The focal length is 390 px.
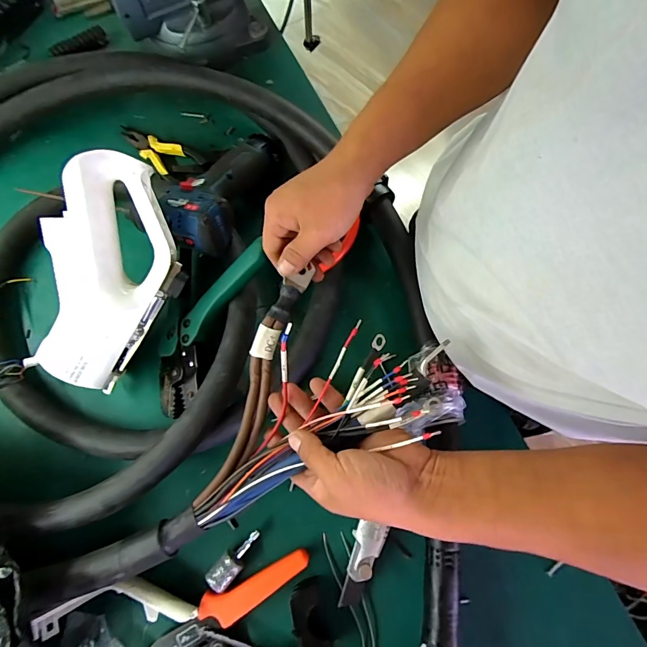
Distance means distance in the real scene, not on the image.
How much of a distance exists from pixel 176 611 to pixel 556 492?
0.34 metres

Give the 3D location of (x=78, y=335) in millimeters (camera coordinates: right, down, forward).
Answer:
(-236, 11, 379)

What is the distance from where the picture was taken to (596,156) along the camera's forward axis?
0.613ft

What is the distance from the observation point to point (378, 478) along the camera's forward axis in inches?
11.10

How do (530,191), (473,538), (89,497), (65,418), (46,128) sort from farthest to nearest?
(46,128) > (65,418) > (89,497) > (473,538) > (530,191)

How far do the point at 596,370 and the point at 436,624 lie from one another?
0.864ft

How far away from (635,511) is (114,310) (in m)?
0.44

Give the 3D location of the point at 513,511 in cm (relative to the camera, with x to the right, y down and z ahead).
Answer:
(12.8, 12.8, 26.6)

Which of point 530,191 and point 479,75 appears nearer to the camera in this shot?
point 530,191

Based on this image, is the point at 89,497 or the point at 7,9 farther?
the point at 7,9

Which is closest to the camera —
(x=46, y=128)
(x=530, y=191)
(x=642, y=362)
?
(x=642, y=362)

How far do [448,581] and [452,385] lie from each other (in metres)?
0.17

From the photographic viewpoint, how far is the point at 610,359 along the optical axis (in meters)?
0.22

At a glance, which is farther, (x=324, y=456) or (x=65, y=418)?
(x=65, y=418)

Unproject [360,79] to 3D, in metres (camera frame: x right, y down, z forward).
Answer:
(0.156, -1.024, 1.649)

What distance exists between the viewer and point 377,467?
0.950 feet

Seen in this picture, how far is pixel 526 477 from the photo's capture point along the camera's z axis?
27.4 cm

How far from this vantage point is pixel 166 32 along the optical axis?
1.805 ft

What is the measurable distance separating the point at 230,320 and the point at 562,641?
460mm

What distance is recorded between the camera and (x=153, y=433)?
0.41 metres

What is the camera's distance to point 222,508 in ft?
1.12

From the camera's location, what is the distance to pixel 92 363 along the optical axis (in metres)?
0.39

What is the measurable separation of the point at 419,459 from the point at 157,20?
0.64m
